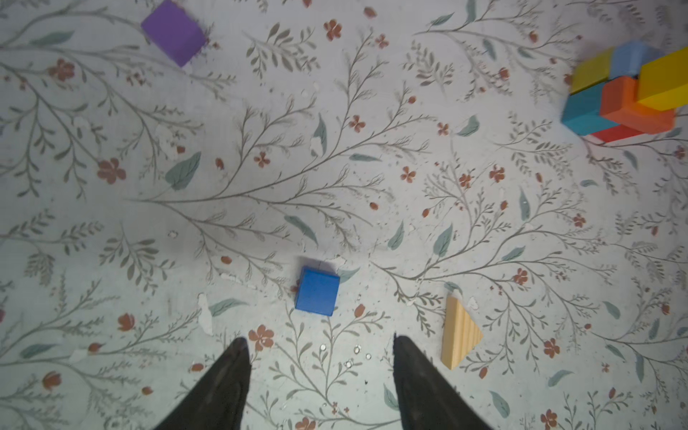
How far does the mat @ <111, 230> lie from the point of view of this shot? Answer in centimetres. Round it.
18
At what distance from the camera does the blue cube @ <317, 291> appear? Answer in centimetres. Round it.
19
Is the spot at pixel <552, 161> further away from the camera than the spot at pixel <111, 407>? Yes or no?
yes
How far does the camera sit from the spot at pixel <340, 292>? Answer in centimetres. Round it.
20
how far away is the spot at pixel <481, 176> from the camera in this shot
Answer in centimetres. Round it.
23
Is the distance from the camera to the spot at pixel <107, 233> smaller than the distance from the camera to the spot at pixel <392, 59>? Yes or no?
yes
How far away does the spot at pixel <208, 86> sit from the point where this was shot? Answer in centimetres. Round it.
19
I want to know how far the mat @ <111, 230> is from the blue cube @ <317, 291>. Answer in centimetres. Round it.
16
